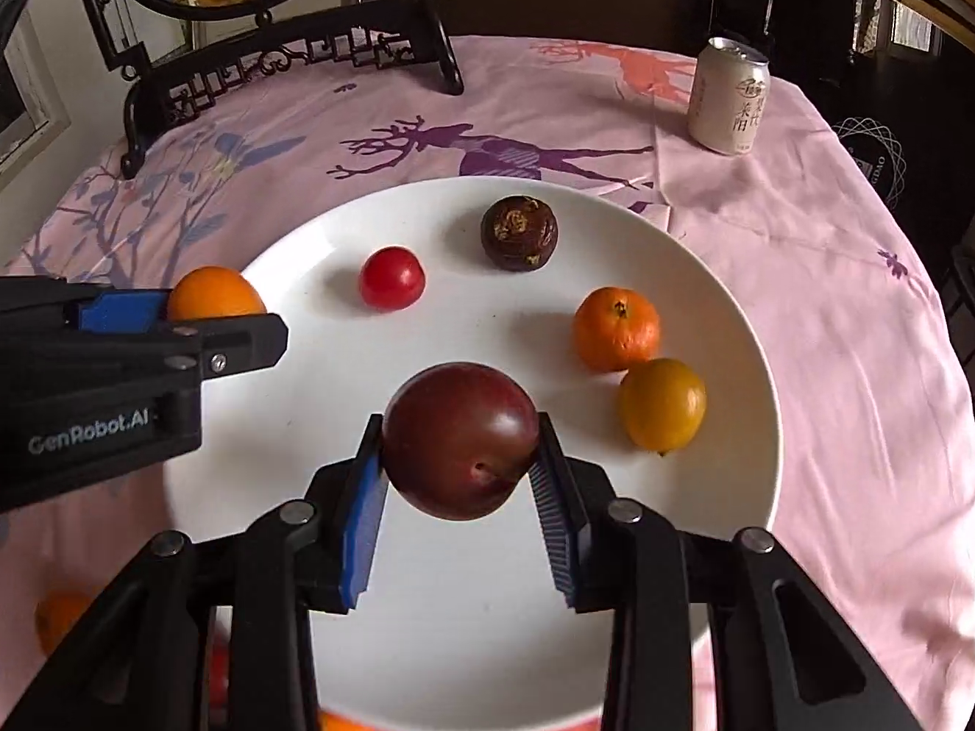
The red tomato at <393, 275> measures 0.032 m across.
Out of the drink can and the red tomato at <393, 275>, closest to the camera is the red tomato.
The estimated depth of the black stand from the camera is 0.411 m.
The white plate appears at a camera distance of 0.129 m.
